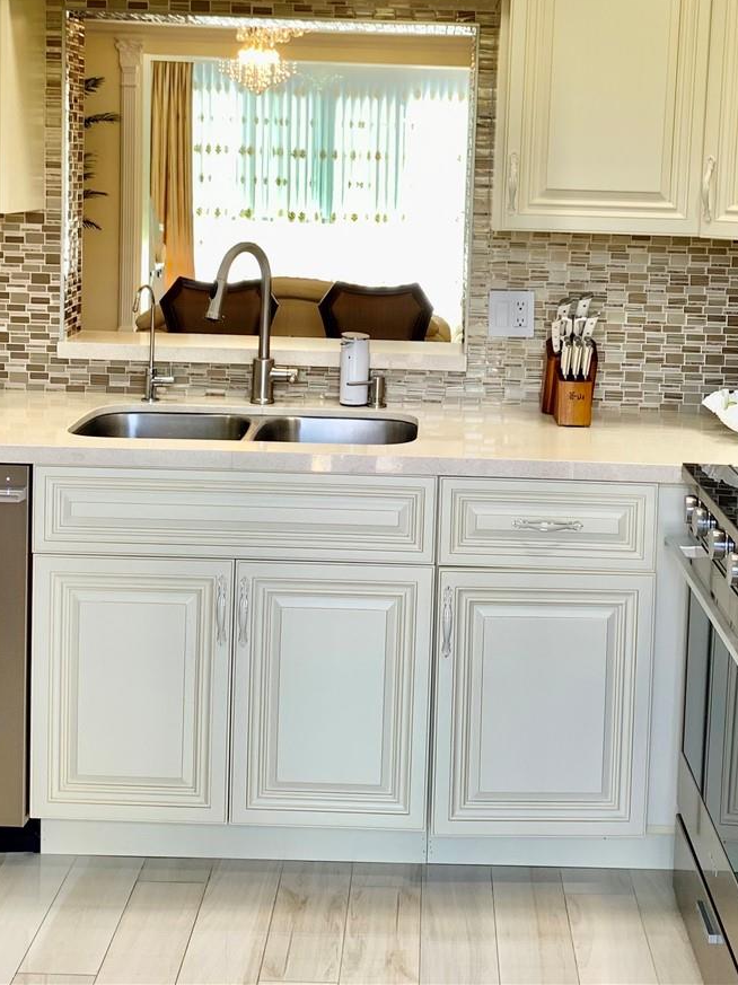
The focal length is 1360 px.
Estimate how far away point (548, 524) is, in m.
2.783
